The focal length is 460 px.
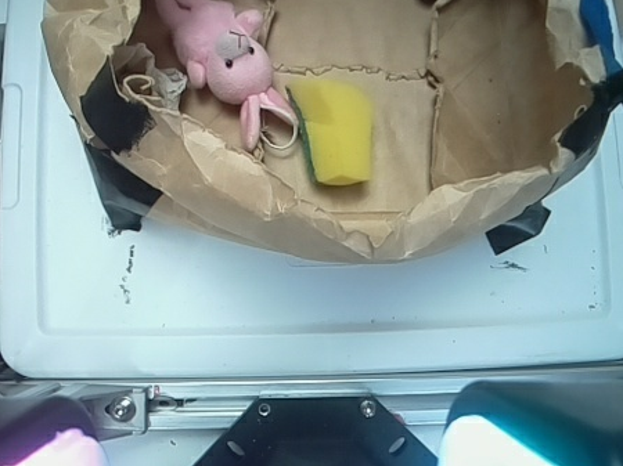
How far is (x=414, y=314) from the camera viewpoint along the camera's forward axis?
27.8 centimetres

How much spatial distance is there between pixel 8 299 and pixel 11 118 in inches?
4.62

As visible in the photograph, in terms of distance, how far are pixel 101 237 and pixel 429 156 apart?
8.16 inches

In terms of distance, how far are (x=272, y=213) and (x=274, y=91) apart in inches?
5.40

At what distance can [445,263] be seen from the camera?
0.284m

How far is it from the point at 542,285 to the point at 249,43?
22.4cm

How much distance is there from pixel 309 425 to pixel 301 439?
0.010 m

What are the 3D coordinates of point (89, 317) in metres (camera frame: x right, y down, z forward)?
(-0.134, 0.051, 0.261)

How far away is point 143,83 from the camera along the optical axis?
165mm

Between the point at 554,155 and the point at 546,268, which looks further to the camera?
the point at 546,268

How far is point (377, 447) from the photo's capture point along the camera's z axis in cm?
24.4

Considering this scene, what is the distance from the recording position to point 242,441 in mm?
242

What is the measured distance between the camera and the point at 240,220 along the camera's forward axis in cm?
16.7

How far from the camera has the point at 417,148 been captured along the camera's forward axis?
0.955 ft

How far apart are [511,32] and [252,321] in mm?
245

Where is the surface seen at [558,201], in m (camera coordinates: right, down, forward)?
(0.154, -0.020, 0.296)

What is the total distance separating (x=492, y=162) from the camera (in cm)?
29.4

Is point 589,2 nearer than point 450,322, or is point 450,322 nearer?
point 589,2

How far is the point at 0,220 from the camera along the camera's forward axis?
263 millimetres

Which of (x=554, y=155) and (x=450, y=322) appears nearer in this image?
(x=554, y=155)

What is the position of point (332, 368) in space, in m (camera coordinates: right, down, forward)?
(0.013, 0.080, 0.270)
